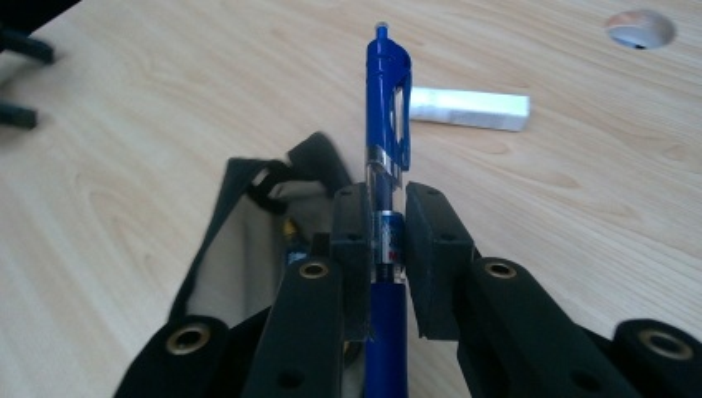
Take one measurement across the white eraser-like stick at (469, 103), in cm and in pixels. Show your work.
Actual size ≈ 2.4 cm
Edge pixels: (468, 124), (471, 91)
Size in pixels = √((471 - 468)² + (124 - 91)²) = 33 px
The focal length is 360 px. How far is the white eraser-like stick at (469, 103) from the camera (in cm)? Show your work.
Depth = focal length × actual size / size in pixels = 360 × 2.4 / 33 = 26.2 cm
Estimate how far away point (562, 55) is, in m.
0.293
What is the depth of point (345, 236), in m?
0.079
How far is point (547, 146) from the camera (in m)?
0.255
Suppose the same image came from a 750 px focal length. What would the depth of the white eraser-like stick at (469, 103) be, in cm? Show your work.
Depth = focal length × actual size / size in pixels = 750 × 2.4 / 33 = 54.5 cm
